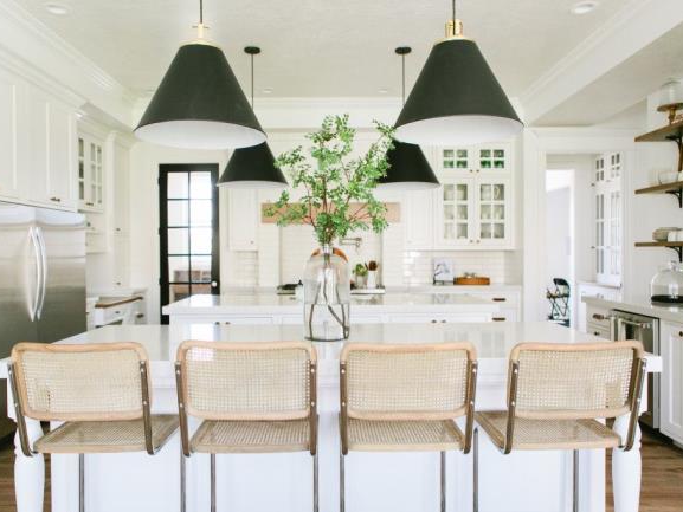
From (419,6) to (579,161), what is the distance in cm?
508

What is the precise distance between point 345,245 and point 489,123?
13.5 feet

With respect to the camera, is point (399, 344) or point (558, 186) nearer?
point (399, 344)

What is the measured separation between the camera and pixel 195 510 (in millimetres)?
2205

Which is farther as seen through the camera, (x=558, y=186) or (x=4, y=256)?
(x=558, y=186)

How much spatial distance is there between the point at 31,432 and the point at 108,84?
3971 mm

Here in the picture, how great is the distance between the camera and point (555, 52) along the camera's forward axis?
443 centimetres

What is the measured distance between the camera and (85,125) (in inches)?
201

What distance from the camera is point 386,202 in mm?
6130

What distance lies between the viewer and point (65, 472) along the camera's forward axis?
2.20m

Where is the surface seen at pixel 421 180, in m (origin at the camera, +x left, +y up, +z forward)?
(-0.57, 0.54, 3.91)

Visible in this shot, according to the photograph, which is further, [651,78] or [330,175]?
[651,78]

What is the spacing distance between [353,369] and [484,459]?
35.3 inches

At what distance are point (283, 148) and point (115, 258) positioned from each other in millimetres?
2182

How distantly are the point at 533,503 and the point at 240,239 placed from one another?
174 inches

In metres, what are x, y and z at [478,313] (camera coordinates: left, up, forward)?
(-1.01, -0.43, 4.05)

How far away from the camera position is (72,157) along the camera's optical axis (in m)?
4.59

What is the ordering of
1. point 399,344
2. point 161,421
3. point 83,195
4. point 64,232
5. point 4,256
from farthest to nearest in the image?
point 83,195 → point 64,232 → point 4,256 → point 161,421 → point 399,344

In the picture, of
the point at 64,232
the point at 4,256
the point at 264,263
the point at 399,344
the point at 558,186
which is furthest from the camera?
the point at 558,186

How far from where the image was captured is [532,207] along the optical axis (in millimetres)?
5868

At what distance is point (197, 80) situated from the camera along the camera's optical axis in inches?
78.8

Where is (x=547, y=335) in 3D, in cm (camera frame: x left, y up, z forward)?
(-93, -36, 248)

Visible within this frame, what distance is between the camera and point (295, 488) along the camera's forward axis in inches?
87.3
